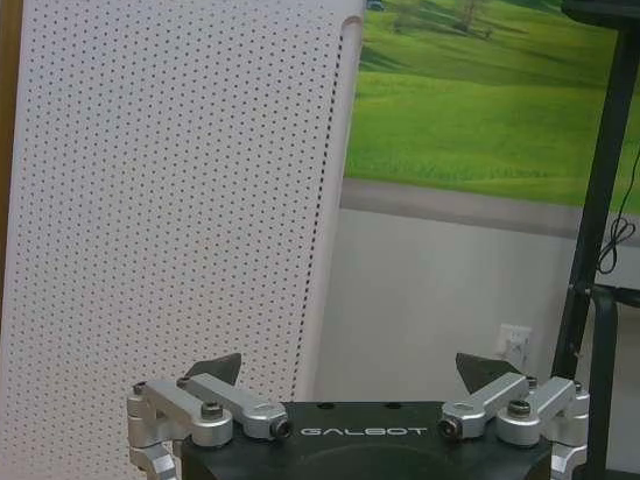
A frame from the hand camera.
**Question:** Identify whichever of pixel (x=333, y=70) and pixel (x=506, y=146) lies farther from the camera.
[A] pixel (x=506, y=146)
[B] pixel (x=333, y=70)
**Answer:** [A]

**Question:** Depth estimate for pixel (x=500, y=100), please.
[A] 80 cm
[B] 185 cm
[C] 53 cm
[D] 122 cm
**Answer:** [D]

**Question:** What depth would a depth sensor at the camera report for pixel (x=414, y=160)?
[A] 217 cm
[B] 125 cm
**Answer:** [B]

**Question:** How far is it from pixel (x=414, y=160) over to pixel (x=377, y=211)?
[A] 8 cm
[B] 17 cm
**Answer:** [B]

